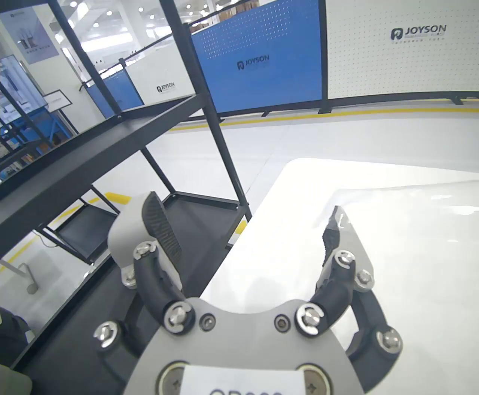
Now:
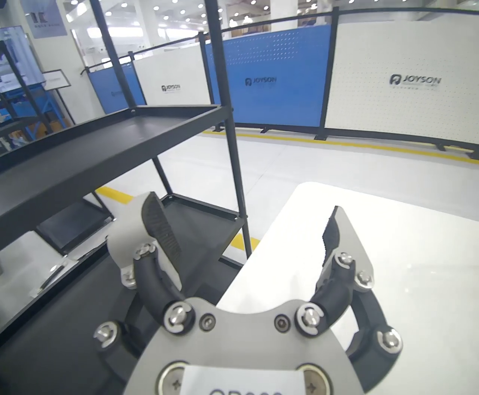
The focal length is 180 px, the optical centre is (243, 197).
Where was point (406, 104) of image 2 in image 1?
[412, 59]
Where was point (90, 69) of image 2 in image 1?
[88, 84]
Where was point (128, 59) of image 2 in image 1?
[120, 66]
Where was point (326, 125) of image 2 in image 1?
[329, 97]
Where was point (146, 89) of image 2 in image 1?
[143, 94]
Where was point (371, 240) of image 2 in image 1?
[366, 212]
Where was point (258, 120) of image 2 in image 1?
[258, 104]
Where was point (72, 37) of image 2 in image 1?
[64, 56]
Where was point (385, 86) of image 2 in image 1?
[387, 42]
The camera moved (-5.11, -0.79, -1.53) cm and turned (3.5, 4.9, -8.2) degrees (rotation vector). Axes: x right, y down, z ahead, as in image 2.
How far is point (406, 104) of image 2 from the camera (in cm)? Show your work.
Same point in image 1: (412, 59)
Lens distortion: too large to triangulate
Estimated depth: about 154.6 cm
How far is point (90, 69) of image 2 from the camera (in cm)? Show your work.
Same point in image 1: (88, 84)
Lens distortion: too large to triangulate
Estimated depth: about 274.4 cm
